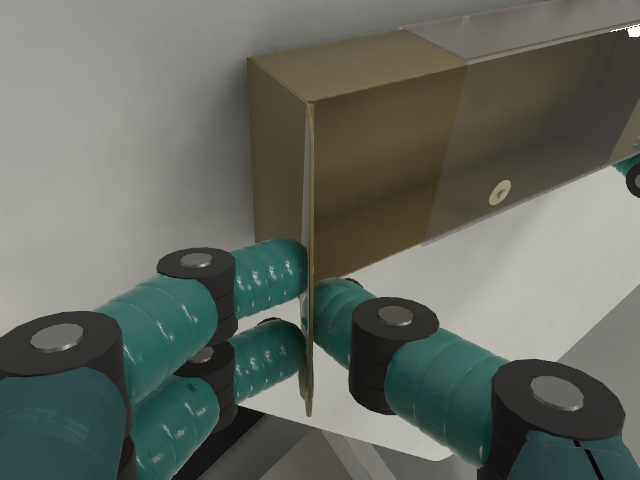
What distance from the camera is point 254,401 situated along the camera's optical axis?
0.252 metres

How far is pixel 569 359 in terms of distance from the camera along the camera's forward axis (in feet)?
4.235

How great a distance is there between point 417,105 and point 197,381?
0.128 m

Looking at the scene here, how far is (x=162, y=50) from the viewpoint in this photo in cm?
12.5

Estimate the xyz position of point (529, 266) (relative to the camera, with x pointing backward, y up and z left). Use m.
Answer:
(-0.345, -0.018, -0.146)

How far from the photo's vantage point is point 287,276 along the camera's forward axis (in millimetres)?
112

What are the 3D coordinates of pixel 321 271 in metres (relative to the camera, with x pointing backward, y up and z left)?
(-0.170, -0.011, -0.001)

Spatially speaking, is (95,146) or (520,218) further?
(520,218)

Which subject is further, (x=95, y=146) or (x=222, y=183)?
(x=222, y=183)

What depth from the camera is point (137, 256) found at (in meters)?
0.159

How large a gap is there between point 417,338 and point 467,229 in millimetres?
181

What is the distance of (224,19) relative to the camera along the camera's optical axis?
0.129m

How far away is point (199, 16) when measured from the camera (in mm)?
125

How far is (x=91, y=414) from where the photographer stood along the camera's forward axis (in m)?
0.062

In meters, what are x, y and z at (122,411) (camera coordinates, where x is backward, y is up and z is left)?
(-0.070, -0.024, 0.028)

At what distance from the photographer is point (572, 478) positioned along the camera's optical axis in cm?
6.4

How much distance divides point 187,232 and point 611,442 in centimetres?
13.0

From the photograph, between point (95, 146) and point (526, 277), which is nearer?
point (95, 146)

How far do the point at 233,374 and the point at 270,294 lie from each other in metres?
0.020

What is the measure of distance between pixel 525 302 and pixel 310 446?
3.553 ft

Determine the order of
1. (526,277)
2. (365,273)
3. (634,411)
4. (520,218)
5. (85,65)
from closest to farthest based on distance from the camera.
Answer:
(85,65) → (365,273) → (520,218) → (526,277) → (634,411)

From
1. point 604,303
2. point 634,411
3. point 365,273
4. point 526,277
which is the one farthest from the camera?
point 634,411

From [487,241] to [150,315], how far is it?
23.9 cm
